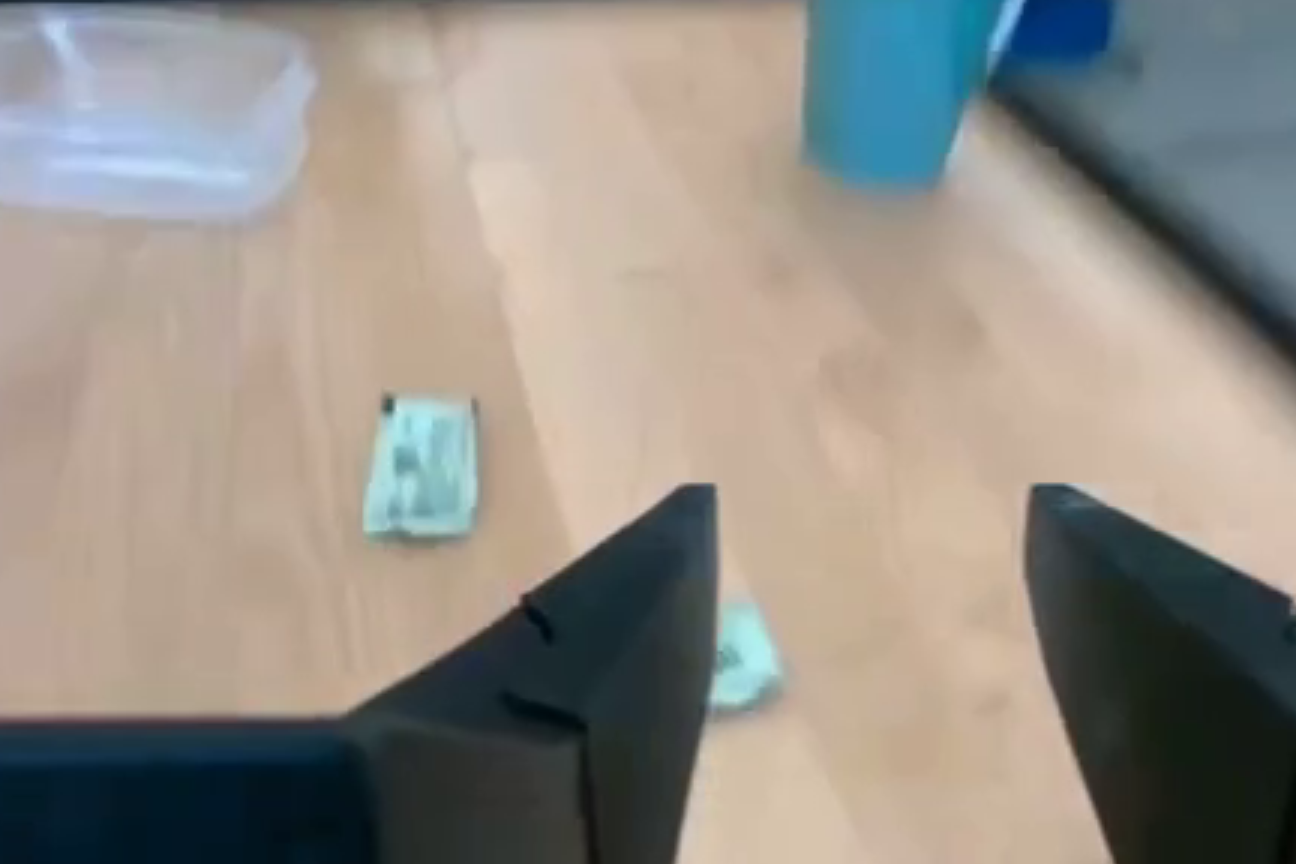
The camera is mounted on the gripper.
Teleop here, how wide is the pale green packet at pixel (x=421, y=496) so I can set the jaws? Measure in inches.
1.2 in

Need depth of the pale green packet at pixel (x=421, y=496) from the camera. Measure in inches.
11.8 in

